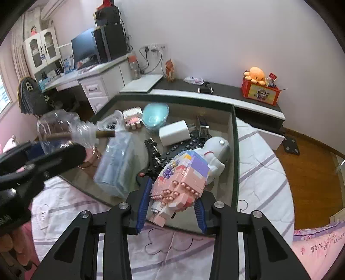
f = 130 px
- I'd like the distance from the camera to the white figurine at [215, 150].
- approximately 0.171 metres
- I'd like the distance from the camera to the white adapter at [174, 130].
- approximately 0.218 metres
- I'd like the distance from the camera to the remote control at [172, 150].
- approximately 0.218 metres
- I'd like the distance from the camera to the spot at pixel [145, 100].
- approximately 0.288 metres
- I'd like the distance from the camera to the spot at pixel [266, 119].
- approximately 0.856 metres
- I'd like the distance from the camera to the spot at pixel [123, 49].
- approximately 0.976 metres
